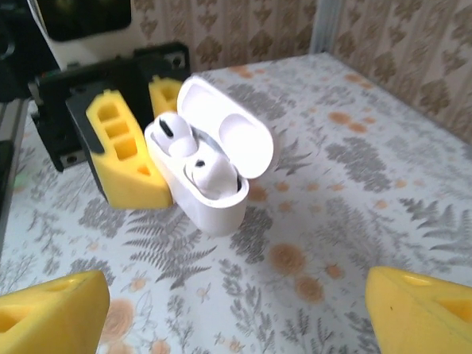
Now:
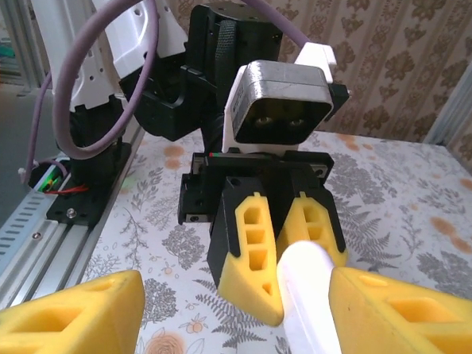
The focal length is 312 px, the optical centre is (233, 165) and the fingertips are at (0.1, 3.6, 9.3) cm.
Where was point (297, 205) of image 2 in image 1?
[154, 90]
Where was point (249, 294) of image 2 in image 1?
[131, 184]
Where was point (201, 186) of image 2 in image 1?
[51, 115]
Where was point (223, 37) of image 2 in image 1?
out of view
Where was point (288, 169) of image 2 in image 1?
[135, 62]
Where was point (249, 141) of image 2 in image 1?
[69, 37]
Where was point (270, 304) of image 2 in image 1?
[152, 183]
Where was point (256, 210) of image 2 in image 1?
[110, 106]
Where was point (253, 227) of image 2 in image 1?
[112, 122]
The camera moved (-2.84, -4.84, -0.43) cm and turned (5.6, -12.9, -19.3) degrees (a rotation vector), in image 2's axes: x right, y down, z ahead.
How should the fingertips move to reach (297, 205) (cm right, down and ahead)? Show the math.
Match in image 1: (154, 90)
Lens distortion: small
Without the rotation = (154, 90) rotated by (-5.6, 12.9, 19.3) degrees = (248, 113)
Disparity in y = 113 − 205 = -92 px
Pixels from centre = 113 − 165 = -52 px
Depth = (focal length × move down − pixels from centre × move ahead) ÷ disparity = (312 × (-4.84) − (-52) × (-0.43)) ÷ (-92) = (-1510.08 − 22.36) ÷ (-92) = -1532.44 ÷ (-92) = 16.7 cm
Right of the camera = (x − centre x) × depth ÷ focal length = (297 − 233) × 16.7 ÷ 312 = 3.4 cm
Down from the camera = (y − centre y) × depth ÷ focal length = (205 − 165) × 16.7 ÷ 312 = 2.1 cm
From the fingertips = (right, down, depth) − fingertips = (3.4, 2.1, 16.7) − (0.1, 3.6, 9.3) = (3.3, -1.5, 7.4) cm
Between the fingers? no
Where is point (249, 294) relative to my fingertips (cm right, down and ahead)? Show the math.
Match in image 1: (131, 184)
Lens distortion: small
Without the rotation = (131, 184) rotated by (-5.6, 12.9, 19.3) degrees = (198, 191)
Disparity in y = 191 − 294 = -103 px
Pixels from centre = 191 − 165 = 26 px
Depth = (focal length × move down − pixels from centre × move ahead) ÷ disparity = (312 × (-4.84) − 26 × (-0.43)) ÷ (-103) = (-1510.08 − (-11.18)) ÷ (-103) = -1498.9 ÷ (-103) = 14.6 cm
Right of the camera = (x − centre x) × depth ÷ focal length = (249 − 233) × 14.6 ÷ 312 = 0.7 cm
Down from the camera = (y − centre y) × depth ÷ focal length = (294 − 165) × 14.6 ÷ 312 = 6.0 cm
From the fingertips = (right, down, depth) − fingertips = (0.7, 6.0, 14.6) − (0.1, 3.6, 9.3) = (0.6, 2.4, 5.3) cm
Between the fingers? no
